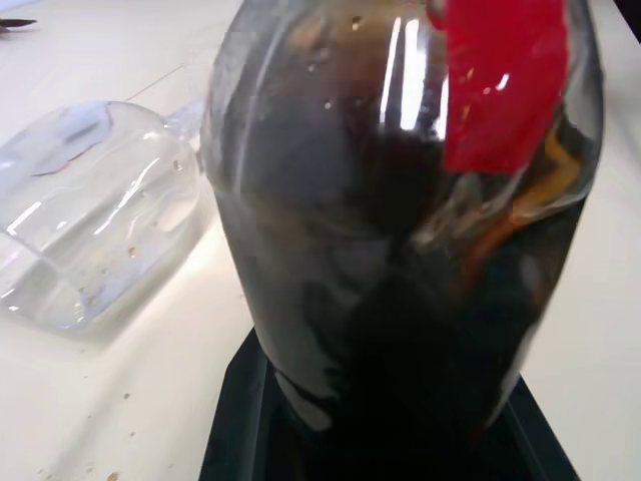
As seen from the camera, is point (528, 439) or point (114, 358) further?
point (114, 358)

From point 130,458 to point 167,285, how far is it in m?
0.070

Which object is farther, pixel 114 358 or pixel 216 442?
pixel 114 358

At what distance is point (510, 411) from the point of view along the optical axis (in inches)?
2.55

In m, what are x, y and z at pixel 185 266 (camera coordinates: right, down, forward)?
(-0.061, 0.011, 0.179)

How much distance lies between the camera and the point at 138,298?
0.169 m

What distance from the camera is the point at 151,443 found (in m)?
0.126

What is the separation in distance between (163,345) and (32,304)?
0.210 ft

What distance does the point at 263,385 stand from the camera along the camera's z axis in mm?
68

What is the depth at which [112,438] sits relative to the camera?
0.128 metres

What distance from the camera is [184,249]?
0.185 m

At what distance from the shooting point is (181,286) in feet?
0.563

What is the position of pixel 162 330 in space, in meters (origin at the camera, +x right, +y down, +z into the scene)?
(-0.062, 0.035, 0.157)

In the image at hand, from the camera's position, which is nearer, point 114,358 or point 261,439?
point 261,439

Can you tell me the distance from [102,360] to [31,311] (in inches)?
1.76

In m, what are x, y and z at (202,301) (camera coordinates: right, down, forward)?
(-0.049, 0.025, 0.165)

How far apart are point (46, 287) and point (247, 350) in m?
0.135

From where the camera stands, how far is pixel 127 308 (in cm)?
16.5

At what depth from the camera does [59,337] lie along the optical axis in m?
0.156

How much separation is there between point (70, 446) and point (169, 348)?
0.042 metres

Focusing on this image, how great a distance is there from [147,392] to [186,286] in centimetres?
4.8
